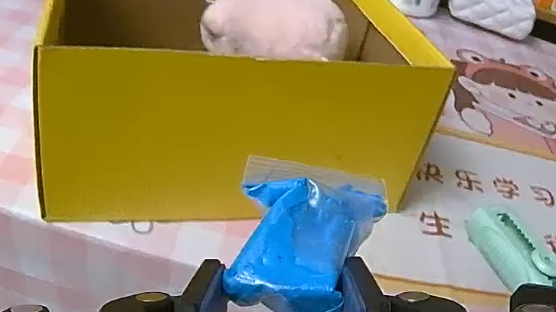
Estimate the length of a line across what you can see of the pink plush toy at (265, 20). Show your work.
True span ≈ 10.4 cm
Edges: (200, 19), (346, 23)
Apparent span = √((346 - 200)² + (23 - 19)²) = 146 px
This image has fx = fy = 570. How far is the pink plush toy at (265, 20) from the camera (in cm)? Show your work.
Depth = focal length × true span / apparent span = 570 × 10.4 / 146 = 40.6 cm
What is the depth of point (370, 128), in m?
0.340
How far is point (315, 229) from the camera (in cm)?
15.0
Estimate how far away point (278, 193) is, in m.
0.161
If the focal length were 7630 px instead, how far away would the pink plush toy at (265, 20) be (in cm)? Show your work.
Depth = focal length × true span / apparent span = 7630 × 10.4 / 146 = 543.5 cm
